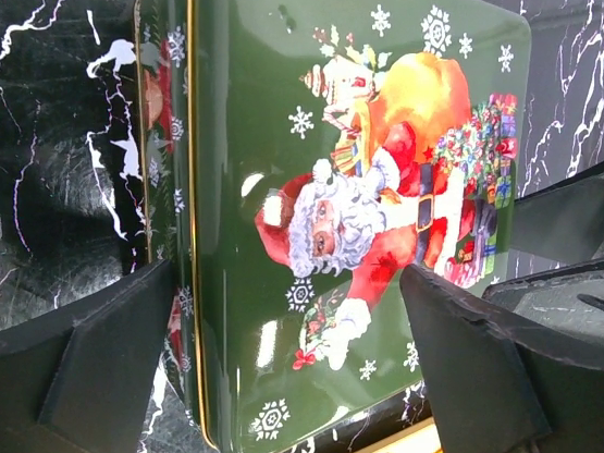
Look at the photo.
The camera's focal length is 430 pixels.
Query: I want the one farther from the camera, the spot at (477, 302) or the spot at (148, 240).
Result: The spot at (148, 240)
Query: Depth of the spot at (280, 239) minus depth of the spot at (464, 345)?
Result: About 2.7 centimetres
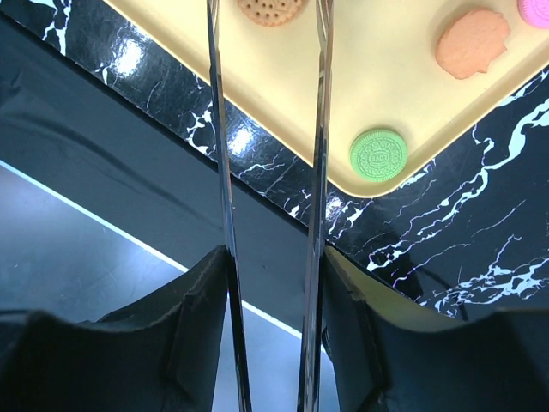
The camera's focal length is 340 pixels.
Query: I want the one farther from the camera, the spot at (447, 134) or the spot at (383, 249).
Result: The spot at (383, 249)
Query: Depth of the spot at (170, 249) minus depth of the spot at (134, 40)?
Result: About 10.9 centimetres
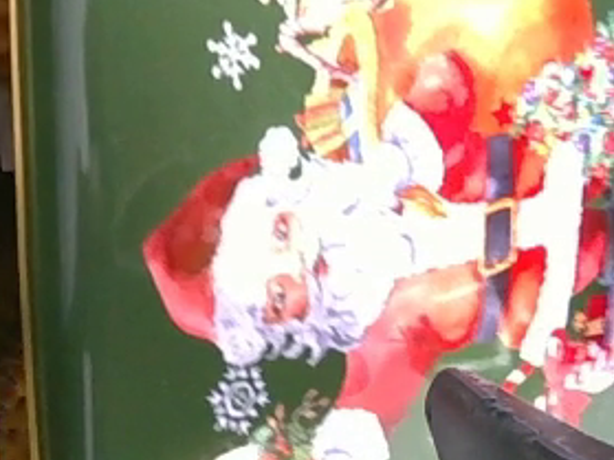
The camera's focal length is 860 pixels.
Query: I want the one farther from the camera, the spot at (214, 428) or the spot at (608, 128).
Result: The spot at (608, 128)
Query: Depth of the spot at (397, 289) minus depth of the spot at (185, 181)?
Result: About 3.2 centimetres
